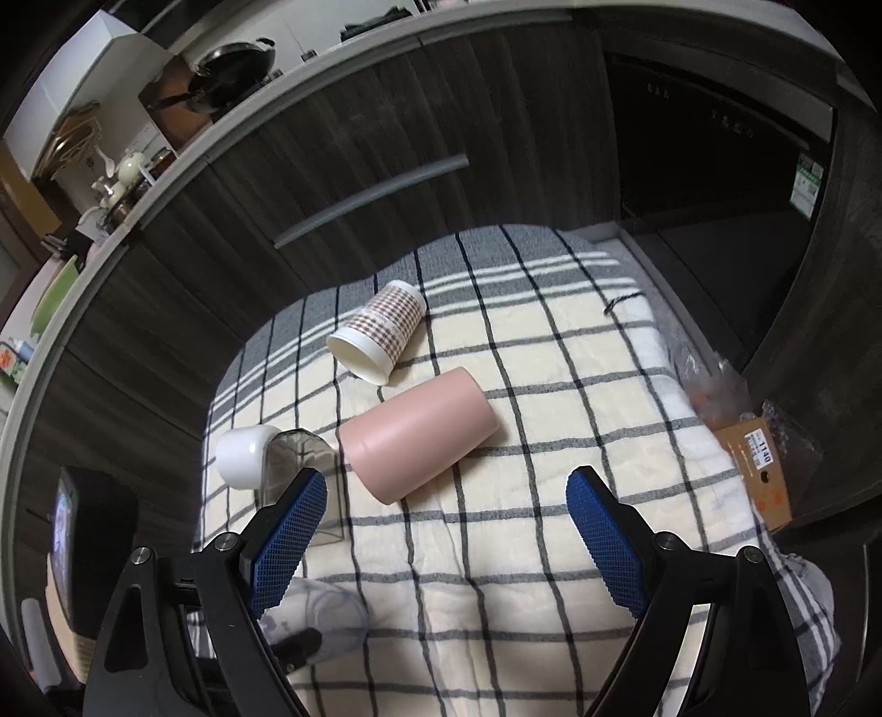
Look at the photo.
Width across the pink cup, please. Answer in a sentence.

That'd be about 66 millimetres.

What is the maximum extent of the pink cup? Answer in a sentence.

I make the pink cup about 105 millimetres.

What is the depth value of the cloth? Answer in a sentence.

The camera is 222 millimetres from the cloth.

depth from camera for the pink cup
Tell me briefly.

Looks like 233 millimetres.

